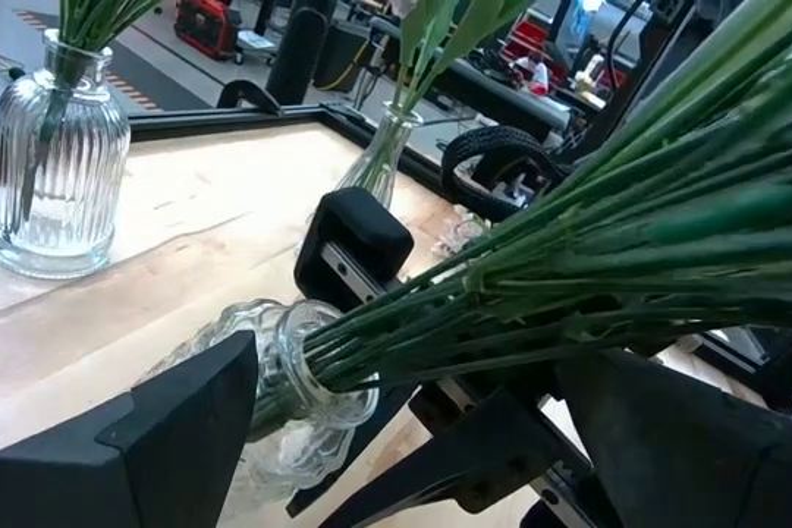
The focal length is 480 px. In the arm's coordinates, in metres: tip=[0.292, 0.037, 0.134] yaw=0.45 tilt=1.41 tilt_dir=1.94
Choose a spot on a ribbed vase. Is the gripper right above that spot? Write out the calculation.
Ribbed vase: at (49, 162)
Spot straight below the gripper: below the picture
Error right in the picture: about -0.158 m
Error up in the picture: about 0.154 m
Picture right, in the arm's axes = (cos(yaw), sin(yaw)) = (cos(0.45), sin(0.45)) = (0.900, 0.435)
Picture up, in the arm's axes = (-sin(yaw), cos(yaw)) = (-0.435, 0.900)
Move = error right * picture right + error up * picture up = -0.158 * (0.900, 0.435) + 0.154 * (-0.435, 0.900) = (-0.209, 0.070) m
Goal = tip + move = (0.292, 0.037) + (-0.209, 0.070) = (0.083, 0.107) m
Distance to move = sqrt((-0.209)^2 + 0.070^2) = 0.220 m
Lined up (within 0.02 m)? 0.220 >= 0.02, so no
